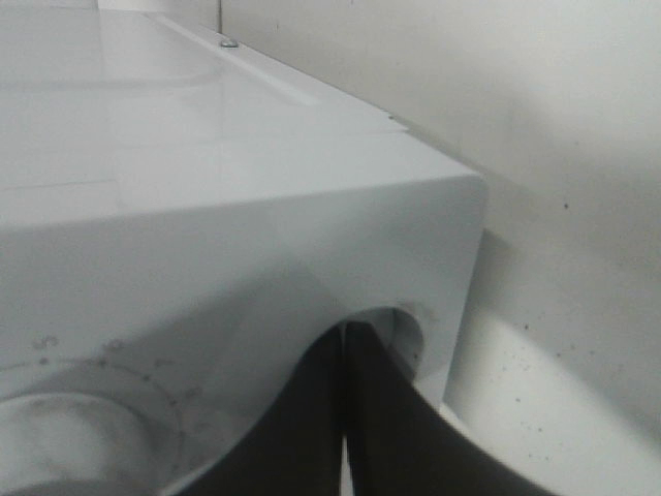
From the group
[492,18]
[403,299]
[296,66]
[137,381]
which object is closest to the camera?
[137,381]

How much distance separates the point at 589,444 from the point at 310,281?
7.6cm

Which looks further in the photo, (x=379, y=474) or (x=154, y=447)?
(x=154, y=447)

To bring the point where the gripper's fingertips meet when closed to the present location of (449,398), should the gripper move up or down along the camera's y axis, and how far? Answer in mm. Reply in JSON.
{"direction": "down", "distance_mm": 20}

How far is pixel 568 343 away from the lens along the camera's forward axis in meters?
0.120

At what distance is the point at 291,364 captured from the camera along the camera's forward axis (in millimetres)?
101

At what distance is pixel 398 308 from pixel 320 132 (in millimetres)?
45

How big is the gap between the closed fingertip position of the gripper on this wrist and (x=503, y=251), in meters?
0.053

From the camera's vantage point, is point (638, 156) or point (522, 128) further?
point (522, 128)

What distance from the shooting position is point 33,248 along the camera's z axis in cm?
7.0

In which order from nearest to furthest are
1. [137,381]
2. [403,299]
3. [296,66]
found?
[137,381] < [403,299] < [296,66]

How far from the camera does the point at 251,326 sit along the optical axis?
9.2 centimetres

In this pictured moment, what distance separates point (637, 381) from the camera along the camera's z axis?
0.105 m

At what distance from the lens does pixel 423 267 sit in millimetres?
108

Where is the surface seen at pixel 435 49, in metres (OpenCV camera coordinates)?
(0.030, -0.052, 0.149)

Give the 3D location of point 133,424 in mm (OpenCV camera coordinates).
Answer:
(-32, 32, 85)

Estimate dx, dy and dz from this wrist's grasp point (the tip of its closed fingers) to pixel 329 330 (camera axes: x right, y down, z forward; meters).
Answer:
(0.000, -0.011, -0.018)

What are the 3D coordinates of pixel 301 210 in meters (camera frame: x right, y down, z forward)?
(-0.005, -0.003, 0.089)

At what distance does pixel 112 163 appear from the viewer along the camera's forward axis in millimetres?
89

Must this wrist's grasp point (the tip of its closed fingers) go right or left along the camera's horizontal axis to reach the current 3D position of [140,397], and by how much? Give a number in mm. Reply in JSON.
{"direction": "left", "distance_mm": 32}

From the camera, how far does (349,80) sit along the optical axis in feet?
0.631

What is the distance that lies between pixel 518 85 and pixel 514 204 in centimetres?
2.8

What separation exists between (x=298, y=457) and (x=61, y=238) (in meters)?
0.044

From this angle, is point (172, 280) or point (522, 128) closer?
point (172, 280)

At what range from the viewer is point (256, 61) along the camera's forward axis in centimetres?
20.5

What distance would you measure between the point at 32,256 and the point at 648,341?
0.109m

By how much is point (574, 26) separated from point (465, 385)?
9.9cm
